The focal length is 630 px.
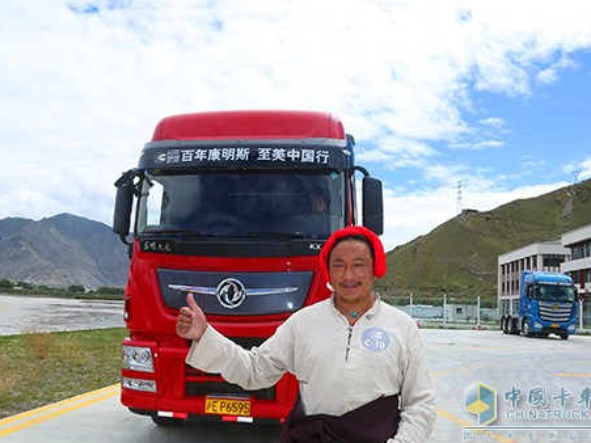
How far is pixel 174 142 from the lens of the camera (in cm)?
613

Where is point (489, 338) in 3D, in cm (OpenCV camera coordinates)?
(831, 503, 2756)

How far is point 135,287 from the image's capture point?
5433 millimetres

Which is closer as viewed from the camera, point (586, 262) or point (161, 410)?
point (161, 410)

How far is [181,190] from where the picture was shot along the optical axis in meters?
5.91

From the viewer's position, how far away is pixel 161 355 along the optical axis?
17.1 feet

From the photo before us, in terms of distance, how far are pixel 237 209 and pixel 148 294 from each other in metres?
1.10

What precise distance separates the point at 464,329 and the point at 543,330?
10.1 m

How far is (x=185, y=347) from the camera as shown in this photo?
521 centimetres

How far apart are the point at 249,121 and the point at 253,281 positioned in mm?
1859

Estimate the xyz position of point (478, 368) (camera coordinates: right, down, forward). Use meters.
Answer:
(3.94, 3.17, 13.83)

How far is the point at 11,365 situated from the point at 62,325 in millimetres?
14549

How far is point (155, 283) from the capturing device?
536 cm

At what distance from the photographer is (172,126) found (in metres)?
6.38

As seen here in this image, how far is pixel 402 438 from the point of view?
2587mm

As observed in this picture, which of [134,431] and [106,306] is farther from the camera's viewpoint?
[106,306]

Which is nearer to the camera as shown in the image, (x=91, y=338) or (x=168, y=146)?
(x=168, y=146)

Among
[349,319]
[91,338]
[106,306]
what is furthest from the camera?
[106,306]

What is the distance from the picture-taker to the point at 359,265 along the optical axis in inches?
111

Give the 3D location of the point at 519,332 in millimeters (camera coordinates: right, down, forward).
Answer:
(11270, 5569, 32386)

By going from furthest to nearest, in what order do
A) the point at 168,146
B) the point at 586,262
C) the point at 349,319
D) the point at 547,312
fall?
the point at 586,262
the point at 547,312
the point at 168,146
the point at 349,319

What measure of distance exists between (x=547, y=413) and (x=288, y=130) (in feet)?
17.1

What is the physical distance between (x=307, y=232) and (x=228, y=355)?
276 centimetres
